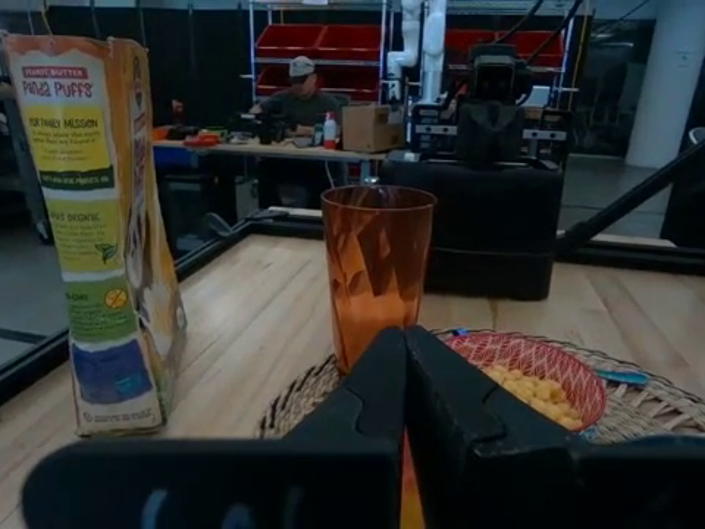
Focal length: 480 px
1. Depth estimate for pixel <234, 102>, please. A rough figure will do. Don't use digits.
four hundred sixty-nine centimetres
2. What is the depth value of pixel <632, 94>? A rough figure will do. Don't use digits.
four hundred seventy-four centimetres
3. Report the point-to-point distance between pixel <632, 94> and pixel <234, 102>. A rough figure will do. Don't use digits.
four hundred centimetres
